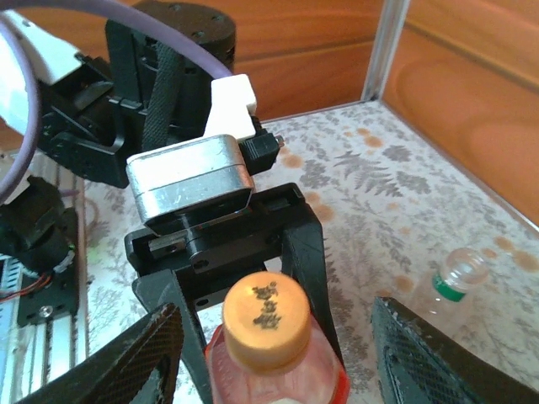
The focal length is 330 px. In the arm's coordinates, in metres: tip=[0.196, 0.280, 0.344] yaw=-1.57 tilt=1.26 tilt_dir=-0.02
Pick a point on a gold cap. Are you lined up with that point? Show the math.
Gold cap: at (266, 310)
Where the gripper would land if lowered vertically: (276, 328)
Error right in the picture ≈ -0.003 m
Error up in the picture ≈ 0.006 m
Picture right, in the arm's axes = (cos(yaw), sin(yaw)) = (cos(-1.57), sin(-1.57)) = (0.001, -1.000)
Picture up, in the arm's axes = (-sin(yaw), cos(yaw)) = (1.000, 0.001)
Move = error right · picture right + error up · picture up = -0.003 · (0.001, -1.000) + 0.006 · (1.000, 0.001) = (0.006, 0.003) m
Goal = tip + move = (0.196, 0.280) + (0.006, 0.003) = (0.202, 0.283) m
Length of the move = √(0.006² + 0.003²) = 0.007 m
Lined up (within 0.02 m)? 0.007 < 0.02, so yes
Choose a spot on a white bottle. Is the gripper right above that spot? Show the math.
White bottle: at (440, 299)
Where the gripper would land if lowered vertically: (276, 328)
Error right in the picture ≈ 0.189 m
Error up in the picture ≈ 0.130 m
Picture right, in the arm's axes = (cos(yaw), sin(yaw)) = (cos(-1.57), sin(-1.57)) = (0.001, -1.000)
Picture up, in the arm's axes = (-sin(yaw), cos(yaw)) = (1.000, 0.001)
Move = error right · picture right + error up · picture up = 0.189 · (0.001, -1.000) + 0.130 · (1.000, 0.001) = (0.130, -0.189) m
Goal = tip + move = (0.196, 0.280) + (0.130, -0.189) = (0.326, 0.091) m
Length of the move = √(0.130² + (-0.189)²) = 0.229 m
Lined up (within 0.02 m)? 0.229 ≥ 0.02, so no
